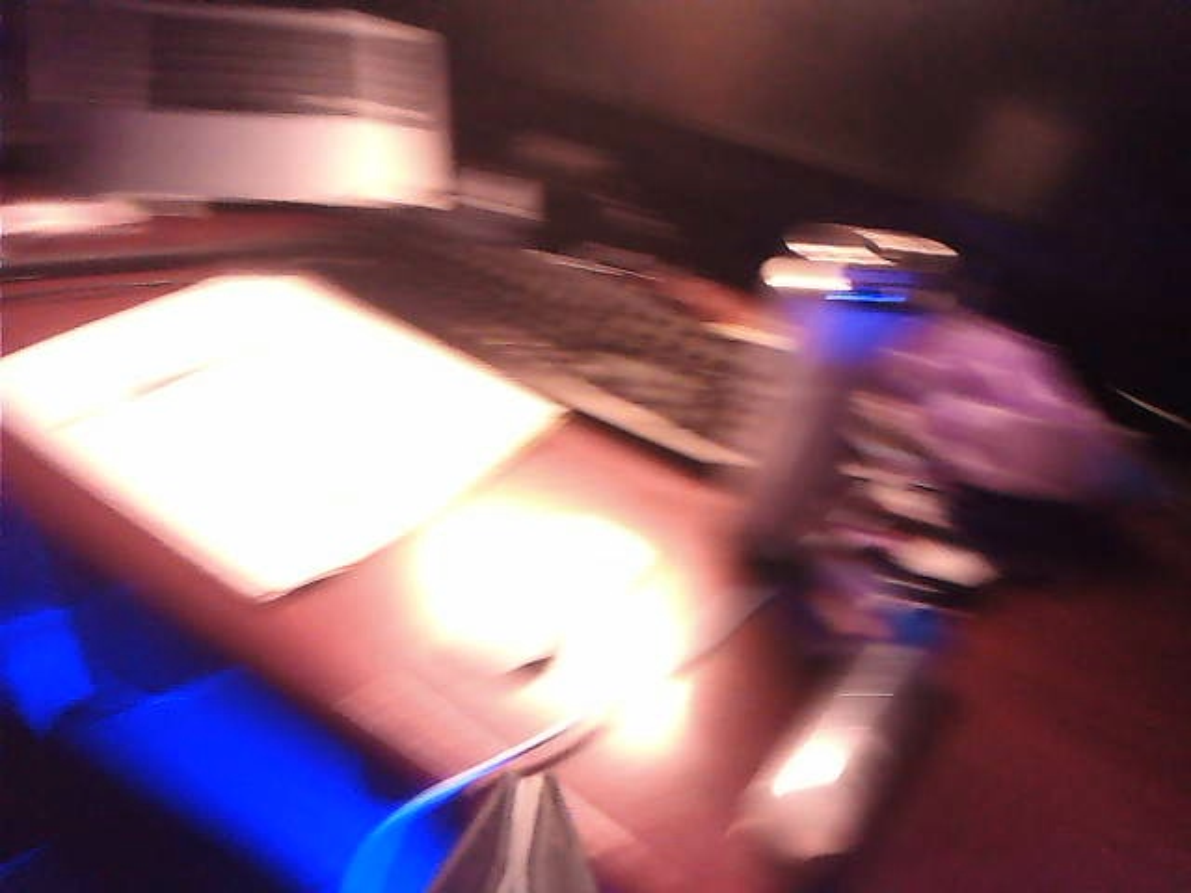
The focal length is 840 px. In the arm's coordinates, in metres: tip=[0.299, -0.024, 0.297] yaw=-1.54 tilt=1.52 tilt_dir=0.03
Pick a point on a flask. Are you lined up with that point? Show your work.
Flask: pixel (819, 400)
Spot straight below the gripper: below the picture
Offset right in the picture ≈ 0.132 m
Offset up in the picture ≈ 0.344 m
Picture right, in the arm's axes = (cos(yaw), sin(yaw)) = (cos(-1.54), sin(-1.54)) = (0.031, -1.000)
Picture up, in the arm's axes = (-sin(yaw), cos(yaw)) = (1.000, 0.031)
Move = offset right × picture right + offset up × picture up = 0.132 × (0.031, -1.000) + 0.344 × (1.000, 0.031) = (0.348, -0.121) m
Goal = tip + move = (0.299, -0.024) + (0.348, -0.121) = (0.647, -0.145) m
Distance to move = √(0.348² + (-0.121)²) = 0.368 m
Lined up (within 0.02 m)? 0.368 ≥ 0.02, so no
